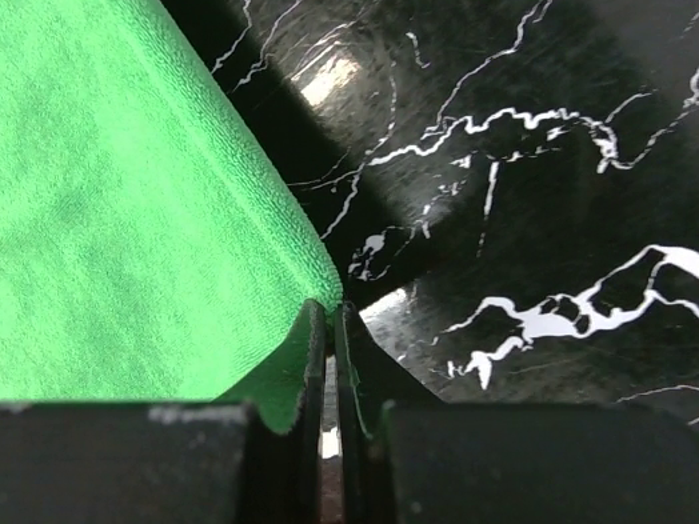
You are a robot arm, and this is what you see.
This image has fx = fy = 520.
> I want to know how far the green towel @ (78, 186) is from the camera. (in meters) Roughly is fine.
0.22 m
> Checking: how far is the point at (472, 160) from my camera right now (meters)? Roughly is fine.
0.17 m
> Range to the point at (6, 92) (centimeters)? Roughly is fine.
22 cm
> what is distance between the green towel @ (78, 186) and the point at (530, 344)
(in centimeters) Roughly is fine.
19 cm
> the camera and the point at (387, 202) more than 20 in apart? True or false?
false
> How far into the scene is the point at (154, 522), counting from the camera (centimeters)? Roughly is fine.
3 cm
